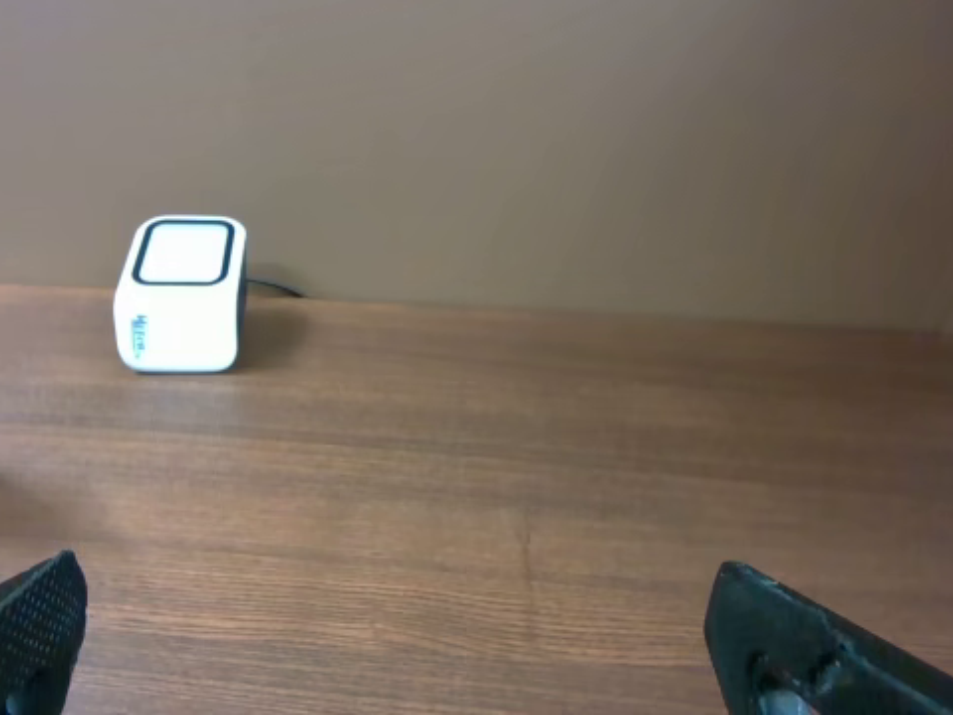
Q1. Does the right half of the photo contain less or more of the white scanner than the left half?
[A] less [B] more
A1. A

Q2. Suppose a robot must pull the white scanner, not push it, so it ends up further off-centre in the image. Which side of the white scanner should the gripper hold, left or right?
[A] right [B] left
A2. B

